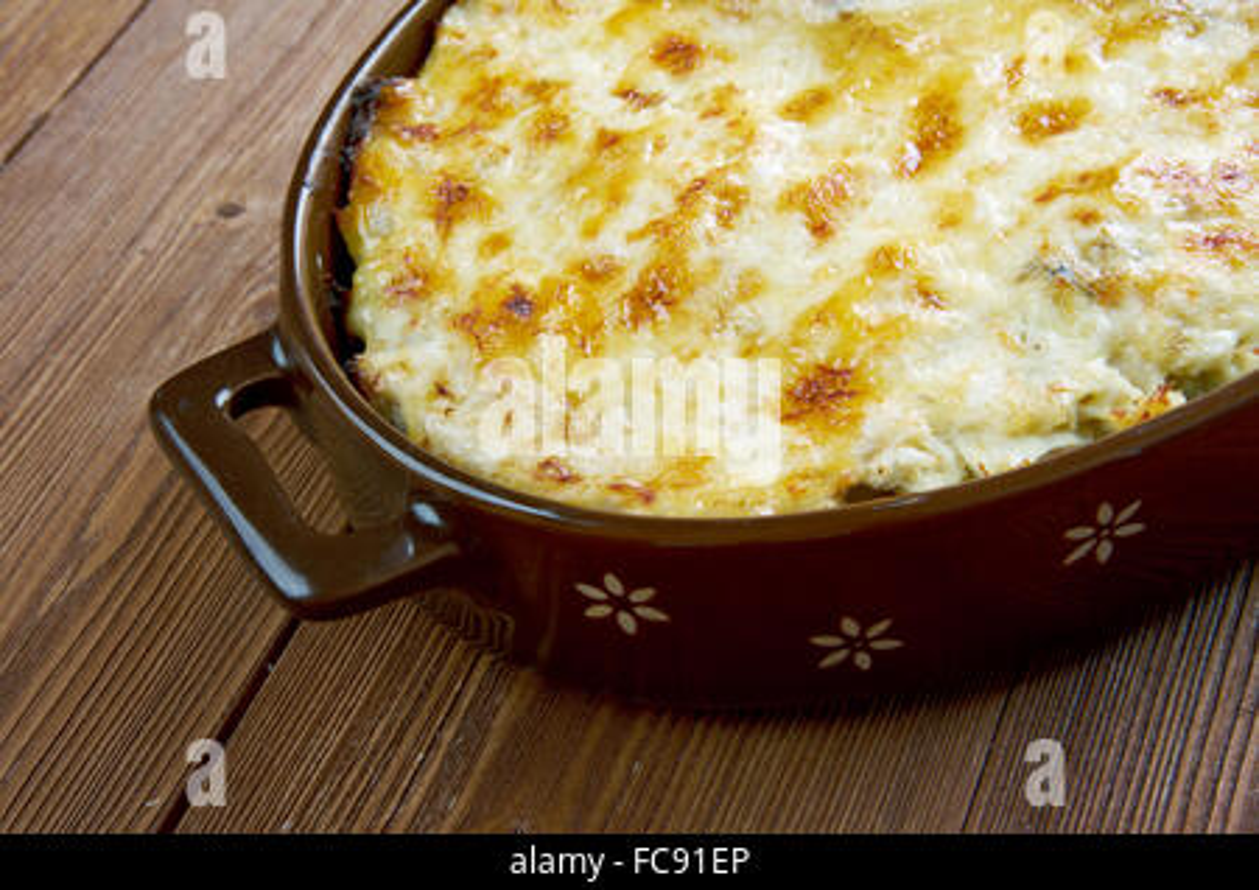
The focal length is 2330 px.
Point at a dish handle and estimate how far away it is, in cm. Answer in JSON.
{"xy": [267, 502], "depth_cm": 53.5}
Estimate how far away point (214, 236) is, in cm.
72.3
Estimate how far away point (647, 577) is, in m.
0.51
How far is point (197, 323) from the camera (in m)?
0.69
